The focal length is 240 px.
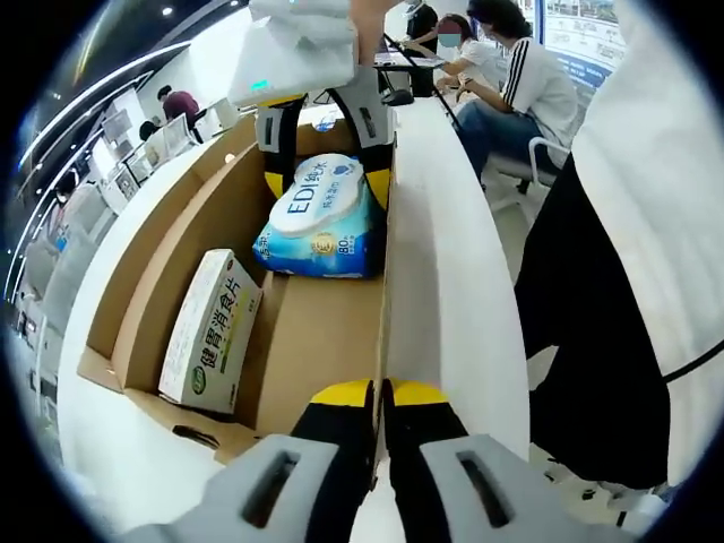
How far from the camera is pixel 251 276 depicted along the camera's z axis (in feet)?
0.723

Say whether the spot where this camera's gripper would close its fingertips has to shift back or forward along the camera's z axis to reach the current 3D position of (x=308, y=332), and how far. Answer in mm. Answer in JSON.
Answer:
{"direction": "forward", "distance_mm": 59}

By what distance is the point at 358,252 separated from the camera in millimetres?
172

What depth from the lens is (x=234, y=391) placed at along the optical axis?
15.3cm

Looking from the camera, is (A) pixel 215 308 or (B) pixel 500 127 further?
(B) pixel 500 127

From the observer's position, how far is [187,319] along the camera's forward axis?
124mm

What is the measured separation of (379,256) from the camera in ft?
0.649

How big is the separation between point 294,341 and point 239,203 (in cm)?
14.4

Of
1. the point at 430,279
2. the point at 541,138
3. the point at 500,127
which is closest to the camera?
the point at 430,279

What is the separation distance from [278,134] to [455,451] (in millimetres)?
228

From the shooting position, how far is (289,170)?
0.197 meters

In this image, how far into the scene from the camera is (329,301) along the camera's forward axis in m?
0.197

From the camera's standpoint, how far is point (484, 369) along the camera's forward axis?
0.157 meters

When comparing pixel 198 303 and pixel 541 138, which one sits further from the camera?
pixel 541 138

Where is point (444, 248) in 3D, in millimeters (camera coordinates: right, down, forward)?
(66, -28, 223)

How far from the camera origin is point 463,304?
0.189 metres

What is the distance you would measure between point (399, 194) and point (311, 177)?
115 millimetres

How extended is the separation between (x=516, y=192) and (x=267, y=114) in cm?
152.6

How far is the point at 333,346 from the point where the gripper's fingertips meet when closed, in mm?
59

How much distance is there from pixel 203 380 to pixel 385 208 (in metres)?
0.204

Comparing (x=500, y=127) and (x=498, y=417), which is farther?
(x=500, y=127)

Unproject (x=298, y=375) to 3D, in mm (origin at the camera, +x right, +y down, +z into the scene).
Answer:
(-58, 73, 165)

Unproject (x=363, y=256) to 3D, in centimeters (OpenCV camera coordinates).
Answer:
(-0.8, -1.6, 17.3)

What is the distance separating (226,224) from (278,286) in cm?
7.8

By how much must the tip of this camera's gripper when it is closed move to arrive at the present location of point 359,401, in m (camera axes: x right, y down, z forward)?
(-0.004, -0.002, -0.039)

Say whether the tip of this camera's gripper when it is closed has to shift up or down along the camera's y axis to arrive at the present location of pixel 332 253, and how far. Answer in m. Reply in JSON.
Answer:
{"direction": "up", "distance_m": 0.068}

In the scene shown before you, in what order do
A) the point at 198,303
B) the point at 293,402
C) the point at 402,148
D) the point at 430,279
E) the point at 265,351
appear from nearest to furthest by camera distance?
1. the point at 198,303
2. the point at 293,402
3. the point at 265,351
4. the point at 430,279
5. the point at 402,148
